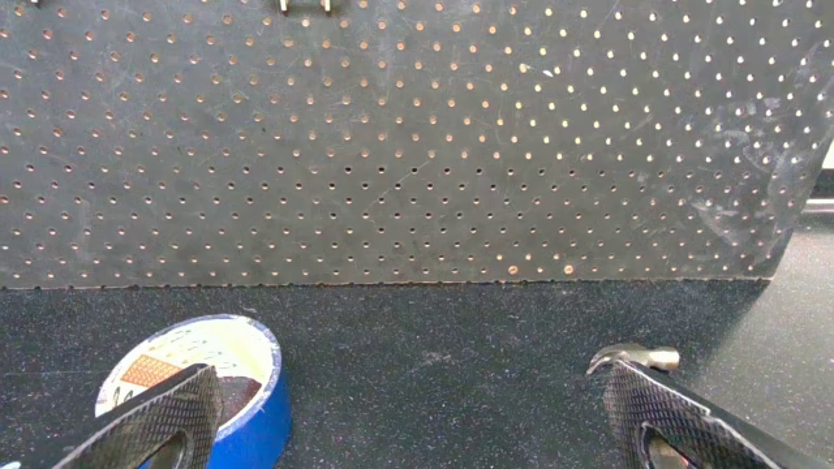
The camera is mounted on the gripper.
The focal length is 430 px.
Which horizontal direction does the tape near (227, 340) take toward the pegboard near (407, 141) in this image, right or left?
=> right
Considering only the image's vertical axis, to reach the pegboard near (407, 141), which way does the tape near (227, 340) need to move?
=> up
Does the gripper undershoot the pegboard near (407, 141) with its fingertips when it advances 10 cm in its pointing direction? (Y/N)
=> Y
